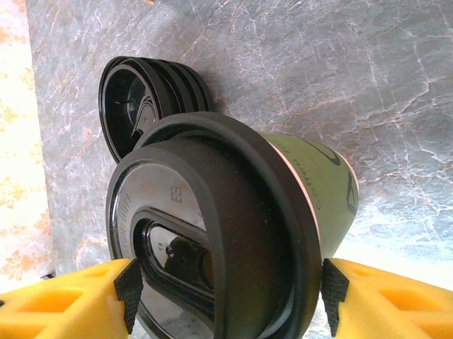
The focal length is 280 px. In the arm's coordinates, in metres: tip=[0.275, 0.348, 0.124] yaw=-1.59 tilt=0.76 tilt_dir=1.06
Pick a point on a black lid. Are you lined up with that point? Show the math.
Black lid: at (211, 233)
Spot straight below the gripper: (230, 271)
Gap right in the image ≈ 0.011 m (as if seen from straight overhead; perspective puts the point's pixel left of the landing spot)
Gap up in the image ≈ 0.022 m
Image right, in the arm's axes = (cos(yaw), sin(yaw)) = (cos(-1.59), sin(-1.59)) = (-0.019, -1.000)
Image up, in the arm's axes = (-sin(yaw), cos(yaw)) = (1.000, -0.019)
Move = gap right * image right + gap up * image up = 0.011 * (-0.019, -1.000) + 0.022 * (1.000, -0.019) = (0.022, -0.011) m
New position = tip + move = (0.275, 0.348) + (0.022, -0.011) = (0.297, 0.337) m
Length of the move = sqrt(0.022^2 + (-0.011)^2) = 0.025 m
Lined up (within 0.02 m)? 0.025 >= 0.02, so no
